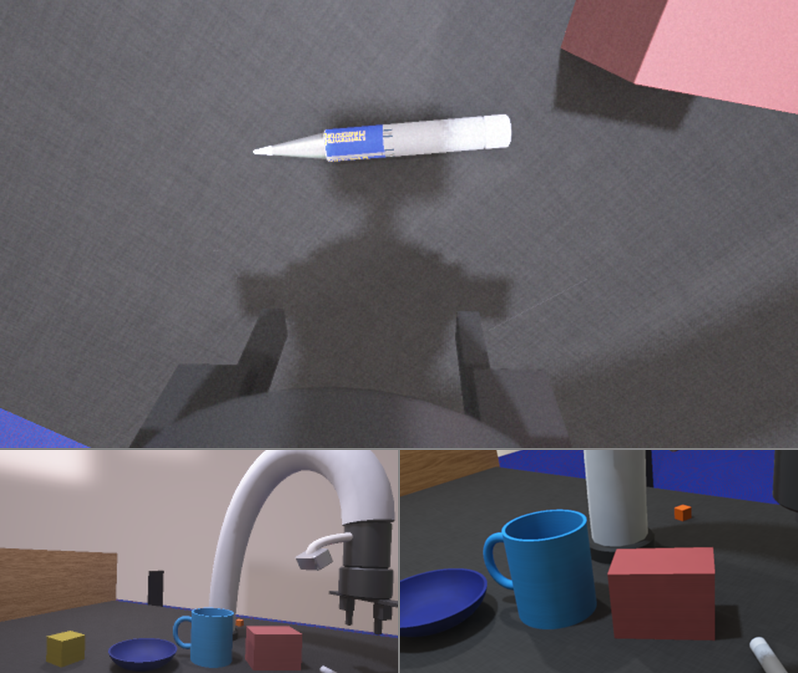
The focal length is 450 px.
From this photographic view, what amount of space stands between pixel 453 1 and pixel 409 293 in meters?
0.137

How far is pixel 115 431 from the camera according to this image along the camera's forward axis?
295mm

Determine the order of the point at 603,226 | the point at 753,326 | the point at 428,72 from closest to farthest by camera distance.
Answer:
1. the point at 428,72
2. the point at 603,226
3. the point at 753,326

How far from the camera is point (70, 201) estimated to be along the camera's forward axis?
21.4 centimetres

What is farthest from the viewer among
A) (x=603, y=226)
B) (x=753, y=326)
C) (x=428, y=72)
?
(x=753, y=326)

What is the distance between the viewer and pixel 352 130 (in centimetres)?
18.6

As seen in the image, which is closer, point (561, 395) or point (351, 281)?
point (351, 281)

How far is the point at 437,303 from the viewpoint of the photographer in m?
0.240

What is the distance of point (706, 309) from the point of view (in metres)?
0.239

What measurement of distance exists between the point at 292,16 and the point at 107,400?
0.846 ft

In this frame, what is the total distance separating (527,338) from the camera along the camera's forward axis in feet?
0.821

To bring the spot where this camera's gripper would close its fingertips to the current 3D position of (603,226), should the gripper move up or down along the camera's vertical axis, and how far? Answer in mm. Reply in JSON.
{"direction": "up", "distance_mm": 25}

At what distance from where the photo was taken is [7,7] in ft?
0.573

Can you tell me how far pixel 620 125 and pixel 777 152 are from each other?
0.233ft

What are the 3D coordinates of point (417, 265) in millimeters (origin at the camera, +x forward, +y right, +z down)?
(228, 9, 21)

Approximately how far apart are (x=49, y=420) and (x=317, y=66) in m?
0.290

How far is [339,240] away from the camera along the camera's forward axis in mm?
222

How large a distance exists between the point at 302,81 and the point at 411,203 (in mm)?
72

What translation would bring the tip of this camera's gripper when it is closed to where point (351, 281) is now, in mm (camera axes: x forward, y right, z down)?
(107, -17, 3)

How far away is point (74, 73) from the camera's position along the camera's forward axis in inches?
7.32

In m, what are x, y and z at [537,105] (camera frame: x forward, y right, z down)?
(0.189, 0.057, -0.049)

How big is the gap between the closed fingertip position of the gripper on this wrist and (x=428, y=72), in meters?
0.106

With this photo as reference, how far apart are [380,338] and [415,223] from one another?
7.5 cm

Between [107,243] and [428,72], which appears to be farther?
[107,243]

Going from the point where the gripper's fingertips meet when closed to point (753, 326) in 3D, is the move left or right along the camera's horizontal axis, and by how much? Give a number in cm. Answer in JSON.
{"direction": "right", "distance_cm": 19.8}

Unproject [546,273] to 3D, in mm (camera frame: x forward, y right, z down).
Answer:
(229, 74, 25)
